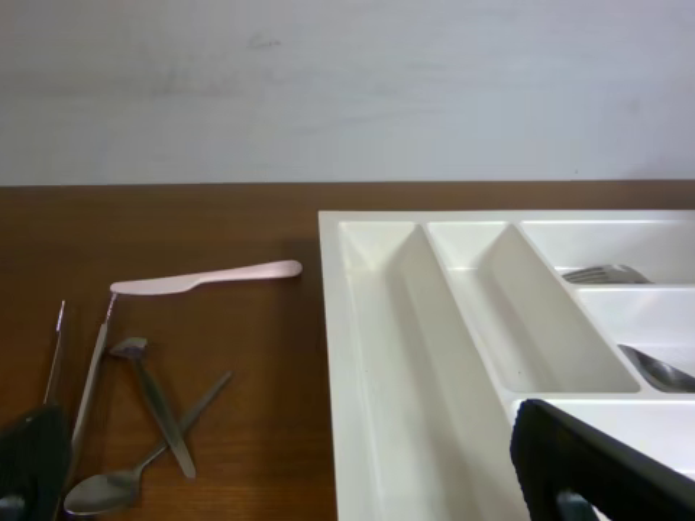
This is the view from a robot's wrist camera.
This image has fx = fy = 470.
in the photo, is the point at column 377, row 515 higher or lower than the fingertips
lower
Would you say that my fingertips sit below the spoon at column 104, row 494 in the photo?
no
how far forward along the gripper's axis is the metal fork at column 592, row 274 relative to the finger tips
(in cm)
approx. 31.1 centimetres
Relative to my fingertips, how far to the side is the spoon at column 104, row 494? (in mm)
105 millimetres to the left
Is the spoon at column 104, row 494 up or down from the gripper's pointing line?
down
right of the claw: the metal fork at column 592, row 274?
yes
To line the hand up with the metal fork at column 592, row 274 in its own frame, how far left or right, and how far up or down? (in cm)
27.4 centimetres to the right, 12.7 centimetres down
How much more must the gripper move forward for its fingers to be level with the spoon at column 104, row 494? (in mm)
approx. 104 millimetres
